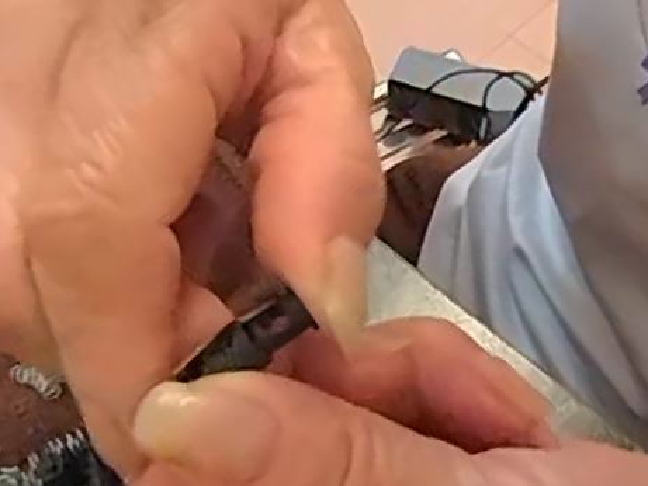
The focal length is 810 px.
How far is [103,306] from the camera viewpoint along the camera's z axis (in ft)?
0.382

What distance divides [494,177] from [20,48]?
0.304m

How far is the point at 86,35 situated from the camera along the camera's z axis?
122 millimetres

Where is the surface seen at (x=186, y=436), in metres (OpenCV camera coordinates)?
(-0.020, 0.028, 0.116)

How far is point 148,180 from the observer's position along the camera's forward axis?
4.59 inches

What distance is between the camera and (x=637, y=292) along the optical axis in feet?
0.886

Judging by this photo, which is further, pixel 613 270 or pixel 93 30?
pixel 613 270

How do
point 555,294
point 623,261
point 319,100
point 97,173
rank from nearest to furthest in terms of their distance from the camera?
point 97,173 → point 319,100 → point 623,261 → point 555,294

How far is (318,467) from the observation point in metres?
0.119

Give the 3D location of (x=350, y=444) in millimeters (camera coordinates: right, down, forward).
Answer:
(4, 30, 119)

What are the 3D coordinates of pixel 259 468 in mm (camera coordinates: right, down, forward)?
(-10, 34, 120)

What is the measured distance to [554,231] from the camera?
34.6cm

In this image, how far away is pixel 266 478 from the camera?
0.393 feet

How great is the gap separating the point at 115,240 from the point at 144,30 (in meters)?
0.032

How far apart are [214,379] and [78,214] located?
32 millimetres

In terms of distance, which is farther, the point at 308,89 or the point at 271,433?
the point at 308,89

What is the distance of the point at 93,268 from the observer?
0.114 meters

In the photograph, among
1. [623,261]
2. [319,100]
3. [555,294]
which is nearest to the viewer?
[319,100]

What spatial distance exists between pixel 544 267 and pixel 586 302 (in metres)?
0.024

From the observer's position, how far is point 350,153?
13.4 centimetres

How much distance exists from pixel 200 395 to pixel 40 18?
0.064m

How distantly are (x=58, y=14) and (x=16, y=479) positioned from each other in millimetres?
119

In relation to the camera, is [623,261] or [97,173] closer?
[97,173]
